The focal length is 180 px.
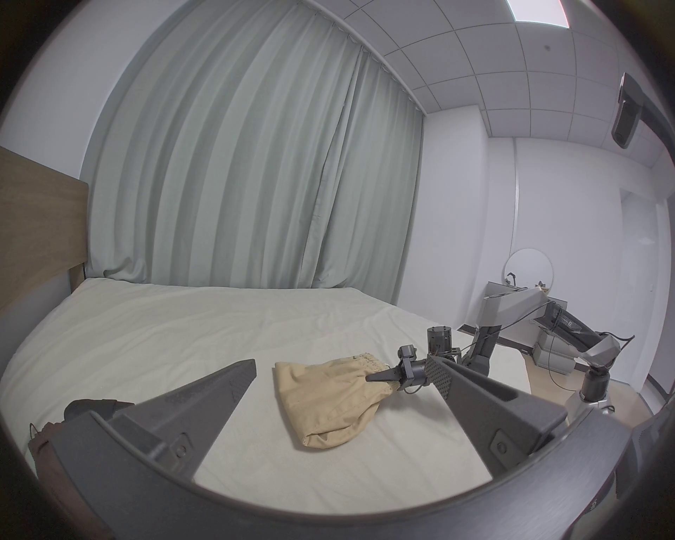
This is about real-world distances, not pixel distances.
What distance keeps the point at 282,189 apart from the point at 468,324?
2.701 m

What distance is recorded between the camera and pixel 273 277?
1262mm

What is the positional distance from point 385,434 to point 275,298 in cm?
88.6

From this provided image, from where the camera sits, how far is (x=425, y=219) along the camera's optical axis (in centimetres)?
201.7

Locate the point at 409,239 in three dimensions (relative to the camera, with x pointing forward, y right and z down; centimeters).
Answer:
(215.1, 88.6, -37.7)

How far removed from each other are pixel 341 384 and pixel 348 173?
1.481 meters

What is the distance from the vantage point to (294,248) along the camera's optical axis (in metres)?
1.318

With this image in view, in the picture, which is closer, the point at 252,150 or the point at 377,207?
the point at 252,150

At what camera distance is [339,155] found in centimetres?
127.1

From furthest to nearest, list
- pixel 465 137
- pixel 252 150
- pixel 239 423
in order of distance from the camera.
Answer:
pixel 465 137 > pixel 252 150 > pixel 239 423

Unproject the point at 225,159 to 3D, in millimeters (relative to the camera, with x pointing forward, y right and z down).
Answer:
(845, -635, -632)

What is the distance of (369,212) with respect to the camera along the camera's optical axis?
1645 mm

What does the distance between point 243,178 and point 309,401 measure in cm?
112.8

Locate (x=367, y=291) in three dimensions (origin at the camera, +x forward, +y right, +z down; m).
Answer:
(1.924, 0.319, 0.228)

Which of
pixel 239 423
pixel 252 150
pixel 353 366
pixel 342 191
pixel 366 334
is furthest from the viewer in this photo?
pixel 342 191

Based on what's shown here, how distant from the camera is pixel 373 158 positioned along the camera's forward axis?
1.542m

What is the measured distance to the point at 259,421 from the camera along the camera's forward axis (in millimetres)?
275

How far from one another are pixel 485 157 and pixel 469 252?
134.2 cm

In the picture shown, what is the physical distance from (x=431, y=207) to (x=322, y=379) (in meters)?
2.204

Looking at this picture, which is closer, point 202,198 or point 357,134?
point 202,198

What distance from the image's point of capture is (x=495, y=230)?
1.942m

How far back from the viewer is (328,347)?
0.624 m

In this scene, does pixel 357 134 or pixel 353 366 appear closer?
pixel 353 366
